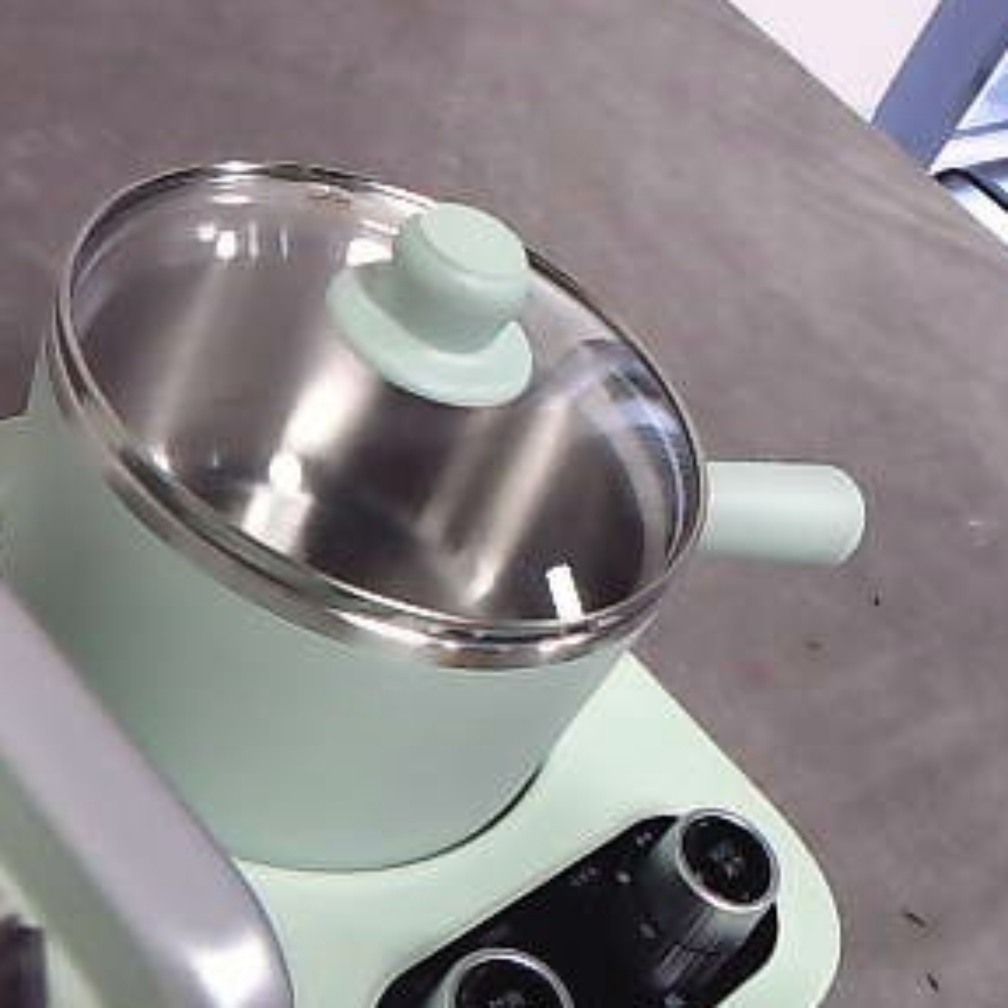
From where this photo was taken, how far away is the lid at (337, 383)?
34.9 cm.
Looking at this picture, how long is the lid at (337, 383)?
15.2 cm.
